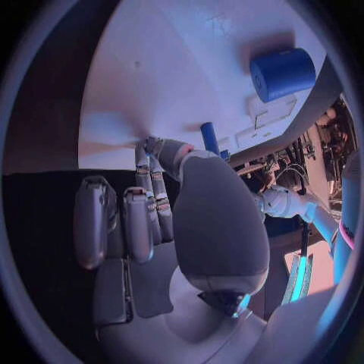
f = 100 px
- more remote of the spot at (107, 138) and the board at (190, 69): spot at (107, 138)
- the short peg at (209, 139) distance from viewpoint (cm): 11.3
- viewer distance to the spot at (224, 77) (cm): 6.9
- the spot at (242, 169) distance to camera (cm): 149.9
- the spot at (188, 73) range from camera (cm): 6.3
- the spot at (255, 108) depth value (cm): 9.7
